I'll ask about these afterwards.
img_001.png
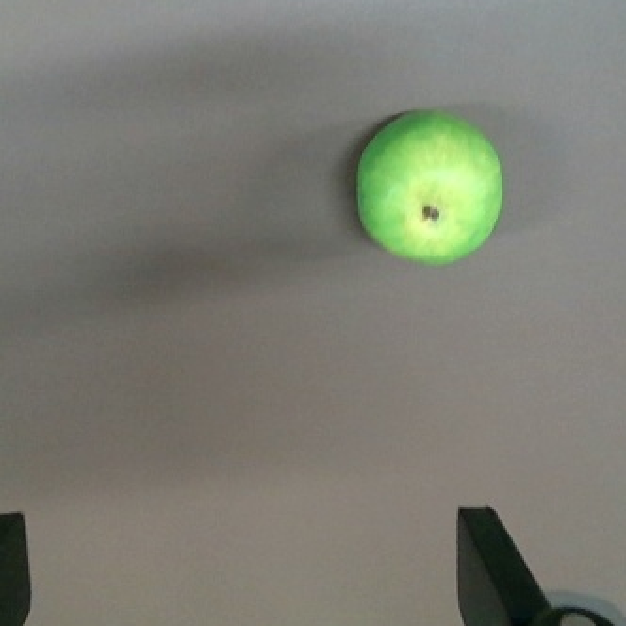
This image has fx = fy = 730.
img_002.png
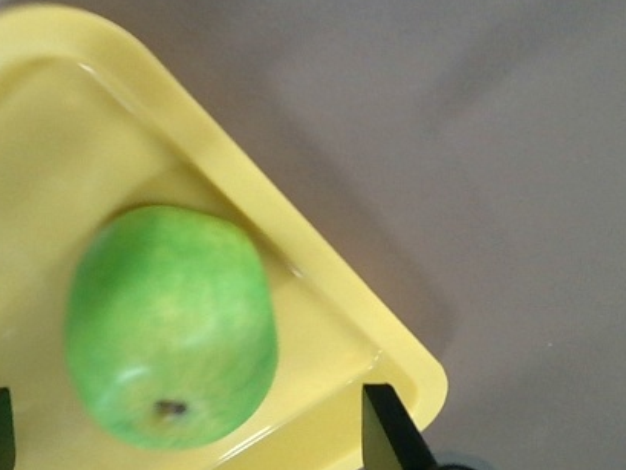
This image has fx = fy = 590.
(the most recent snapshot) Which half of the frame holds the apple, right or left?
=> left
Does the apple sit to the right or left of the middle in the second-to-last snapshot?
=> right
